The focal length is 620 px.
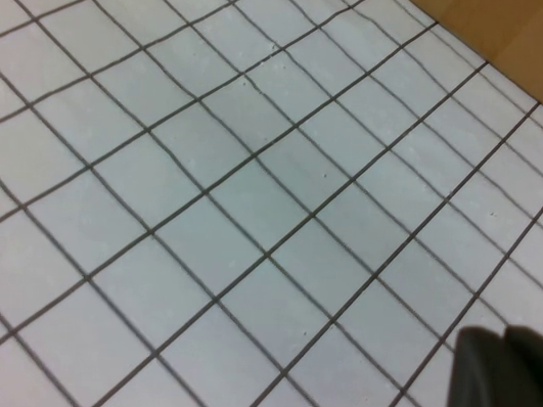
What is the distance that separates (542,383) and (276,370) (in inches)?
8.17

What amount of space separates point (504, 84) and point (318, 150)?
172 mm

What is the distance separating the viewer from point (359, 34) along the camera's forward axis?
0.434 metres

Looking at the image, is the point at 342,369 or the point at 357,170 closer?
the point at 342,369

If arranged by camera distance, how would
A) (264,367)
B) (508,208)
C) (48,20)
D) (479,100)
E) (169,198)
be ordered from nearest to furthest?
(264,367) → (169,198) → (48,20) → (508,208) → (479,100)

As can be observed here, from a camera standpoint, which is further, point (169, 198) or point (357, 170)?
point (357, 170)

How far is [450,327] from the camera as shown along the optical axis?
0.335 meters

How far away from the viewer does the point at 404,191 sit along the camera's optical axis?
1.226 ft

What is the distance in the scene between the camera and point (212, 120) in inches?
14.01

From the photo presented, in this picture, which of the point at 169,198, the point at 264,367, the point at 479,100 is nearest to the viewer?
the point at 264,367

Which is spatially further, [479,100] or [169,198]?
[479,100]

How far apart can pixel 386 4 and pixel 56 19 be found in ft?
0.770

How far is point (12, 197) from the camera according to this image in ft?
0.969

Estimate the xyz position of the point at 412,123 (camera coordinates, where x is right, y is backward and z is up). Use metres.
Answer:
(0.091, -0.405, 0.052)

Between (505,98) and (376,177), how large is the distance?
0.139 m

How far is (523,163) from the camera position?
16.48 inches

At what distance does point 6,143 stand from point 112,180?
0.055 meters

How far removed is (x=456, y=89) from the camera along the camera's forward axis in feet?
1.429

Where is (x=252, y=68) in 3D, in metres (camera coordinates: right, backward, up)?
(-0.012, -0.387, 0.084)

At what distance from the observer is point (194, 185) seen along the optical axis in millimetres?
330

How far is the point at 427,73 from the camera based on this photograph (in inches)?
17.13

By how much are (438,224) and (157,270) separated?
0.555ft

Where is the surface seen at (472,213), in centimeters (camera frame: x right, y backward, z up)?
(12.2, -38.2, -0.6)
